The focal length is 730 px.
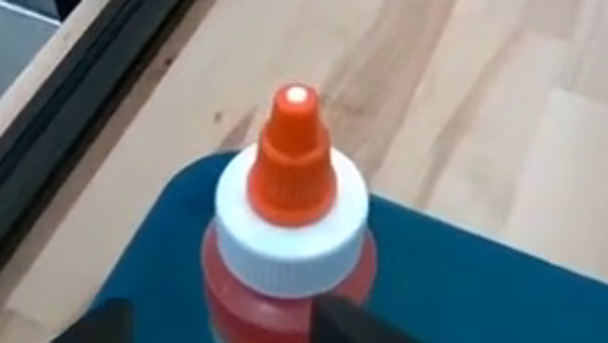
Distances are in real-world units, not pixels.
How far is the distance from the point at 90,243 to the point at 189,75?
81mm

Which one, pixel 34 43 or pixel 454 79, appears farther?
pixel 34 43

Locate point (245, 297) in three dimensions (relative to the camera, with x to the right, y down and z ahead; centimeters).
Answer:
(-1.1, 2.2, 13.0)

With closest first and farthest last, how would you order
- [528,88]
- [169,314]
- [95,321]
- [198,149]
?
[95,321]
[169,314]
[198,149]
[528,88]

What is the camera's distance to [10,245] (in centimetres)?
22.8

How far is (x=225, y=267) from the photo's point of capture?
0.426ft

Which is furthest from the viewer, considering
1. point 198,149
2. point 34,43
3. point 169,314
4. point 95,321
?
point 34,43

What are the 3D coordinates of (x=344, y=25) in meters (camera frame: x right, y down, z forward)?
(0.014, -0.057, 0.298)

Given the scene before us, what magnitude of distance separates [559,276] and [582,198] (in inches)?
4.03

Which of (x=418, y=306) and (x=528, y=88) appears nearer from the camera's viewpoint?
(x=418, y=306)

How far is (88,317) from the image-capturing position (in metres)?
0.093

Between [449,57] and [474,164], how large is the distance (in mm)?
50

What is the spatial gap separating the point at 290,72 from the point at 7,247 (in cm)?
12.4

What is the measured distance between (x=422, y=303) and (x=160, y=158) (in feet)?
0.381

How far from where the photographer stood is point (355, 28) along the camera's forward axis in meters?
0.297

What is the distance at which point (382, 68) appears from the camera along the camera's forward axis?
0.936 ft

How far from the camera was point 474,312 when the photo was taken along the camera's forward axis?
175 millimetres

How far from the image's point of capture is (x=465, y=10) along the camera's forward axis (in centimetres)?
30.4

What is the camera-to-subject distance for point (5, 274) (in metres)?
0.226

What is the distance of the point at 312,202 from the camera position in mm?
123

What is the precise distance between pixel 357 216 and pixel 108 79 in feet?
0.536

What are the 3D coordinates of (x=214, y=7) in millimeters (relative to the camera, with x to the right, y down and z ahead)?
(-38, -68, 303)
